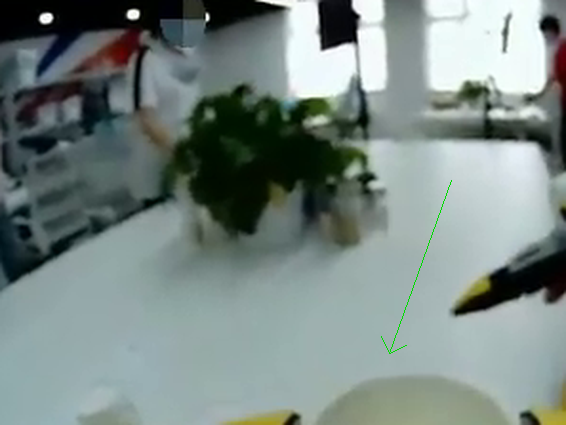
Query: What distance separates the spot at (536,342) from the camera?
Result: About 39.8 centimeters
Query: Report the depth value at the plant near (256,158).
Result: About 69.7 centimeters
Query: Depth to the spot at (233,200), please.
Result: About 74.7 centimeters
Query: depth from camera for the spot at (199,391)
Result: About 44.4 centimeters
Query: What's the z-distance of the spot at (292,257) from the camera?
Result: About 77.0 centimeters
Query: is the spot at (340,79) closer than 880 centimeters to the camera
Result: Yes
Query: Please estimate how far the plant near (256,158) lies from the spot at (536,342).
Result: About 52.0 centimeters
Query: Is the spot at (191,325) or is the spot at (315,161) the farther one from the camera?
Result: The spot at (315,161)
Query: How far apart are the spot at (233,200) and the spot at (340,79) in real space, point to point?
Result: About 455.3 centimeters
